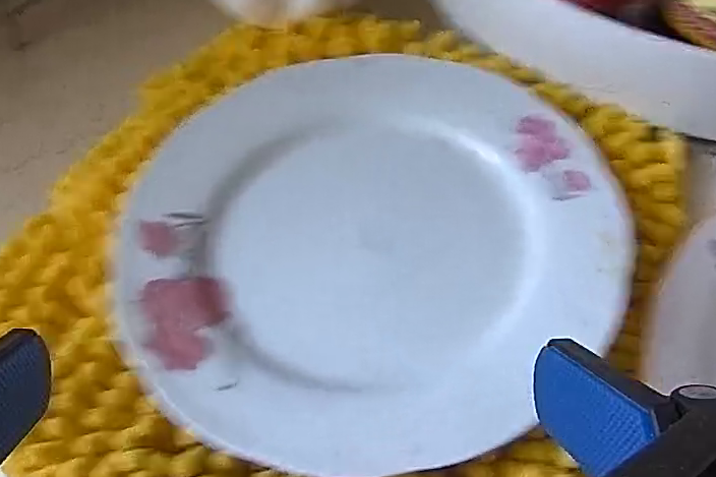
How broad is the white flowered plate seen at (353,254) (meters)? 0.175
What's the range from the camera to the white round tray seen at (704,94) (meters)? 0.265
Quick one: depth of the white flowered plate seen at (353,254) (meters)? 0.261
